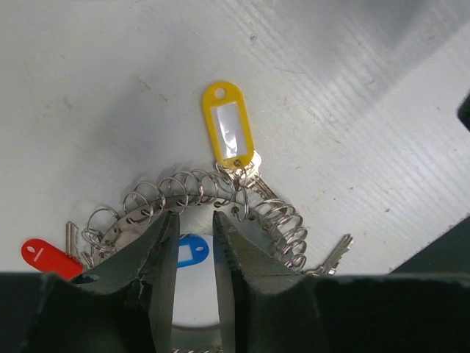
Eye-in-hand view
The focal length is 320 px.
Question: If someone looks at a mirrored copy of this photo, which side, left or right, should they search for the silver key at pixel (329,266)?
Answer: Left

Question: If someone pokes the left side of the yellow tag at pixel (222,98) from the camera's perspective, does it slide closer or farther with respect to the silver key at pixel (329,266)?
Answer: Closer

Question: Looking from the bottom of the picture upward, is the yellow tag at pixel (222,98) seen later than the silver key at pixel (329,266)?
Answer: Yes

